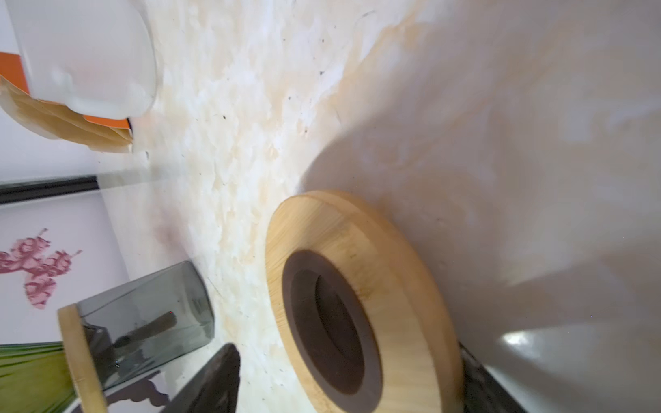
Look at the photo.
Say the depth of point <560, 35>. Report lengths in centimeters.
6 centimeters from the camera.
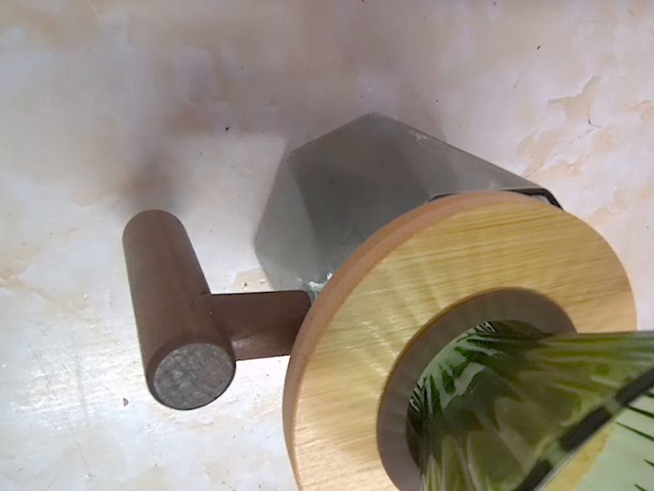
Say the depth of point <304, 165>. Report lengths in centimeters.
22 centimeters from the camera.
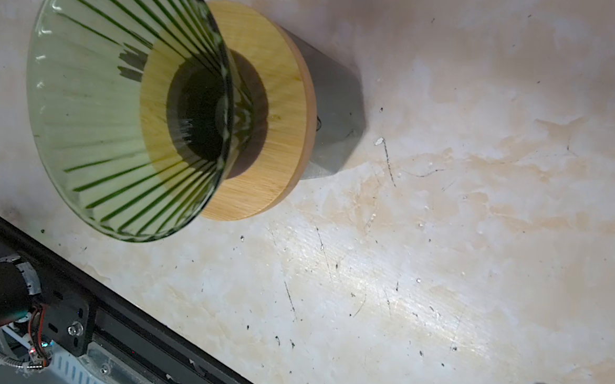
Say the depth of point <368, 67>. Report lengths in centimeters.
26 centimeters from the camera.
